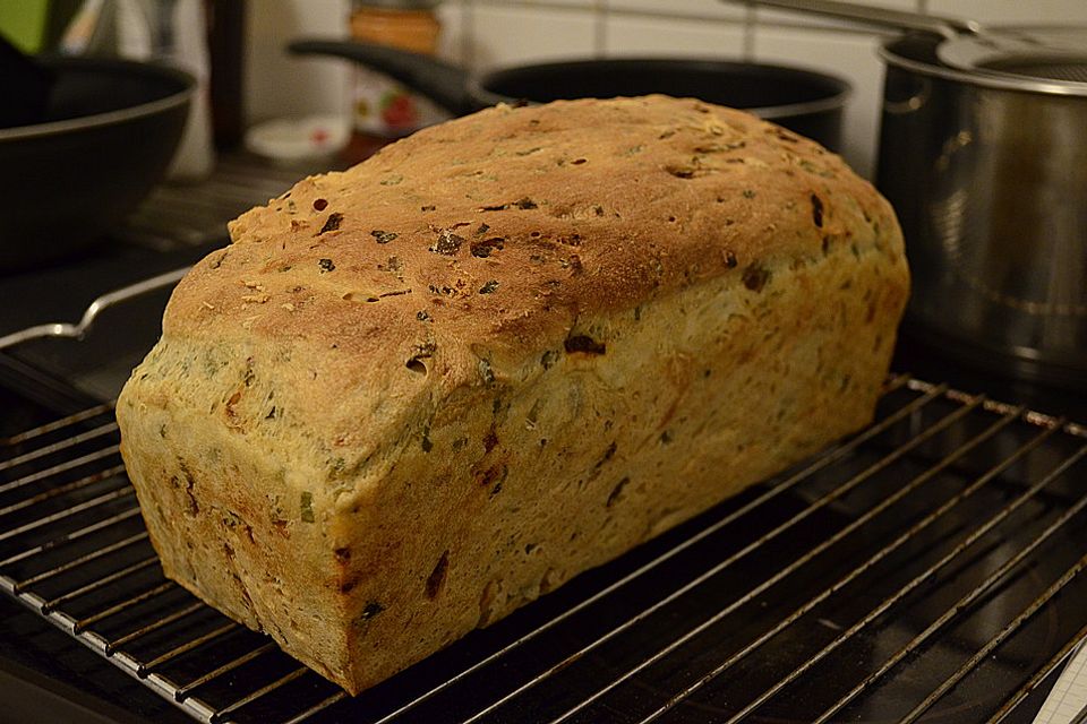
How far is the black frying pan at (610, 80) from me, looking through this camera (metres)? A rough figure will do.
1.4 m
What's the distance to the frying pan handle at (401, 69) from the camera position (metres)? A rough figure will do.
1.4 m
